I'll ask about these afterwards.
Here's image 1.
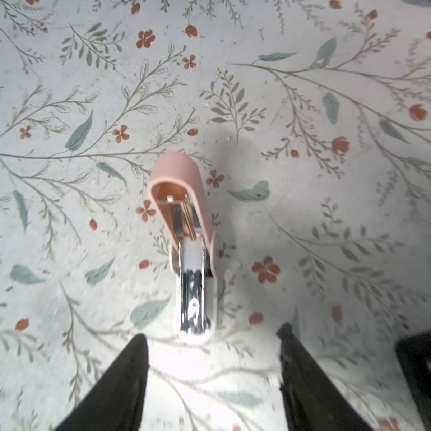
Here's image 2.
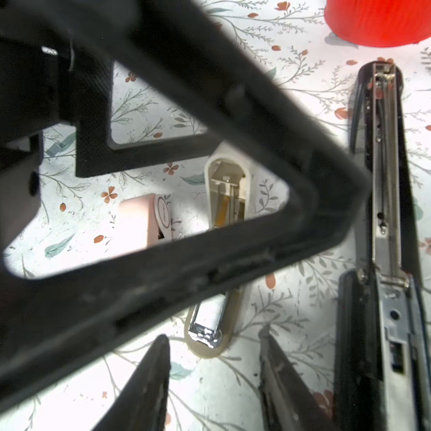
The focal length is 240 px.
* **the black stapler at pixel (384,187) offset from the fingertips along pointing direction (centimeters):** 5.9
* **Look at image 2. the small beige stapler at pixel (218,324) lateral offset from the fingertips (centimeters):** 0.4 right
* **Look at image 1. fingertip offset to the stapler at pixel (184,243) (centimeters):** 1.6 left / 0.5 up / 6.1 forward
